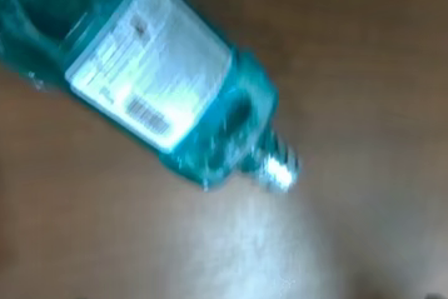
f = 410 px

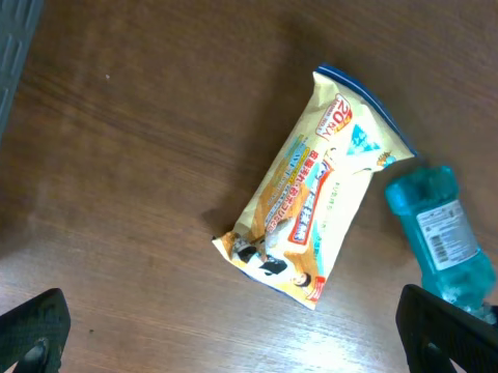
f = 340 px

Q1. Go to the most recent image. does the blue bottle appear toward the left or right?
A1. right

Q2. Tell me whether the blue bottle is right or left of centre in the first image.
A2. left

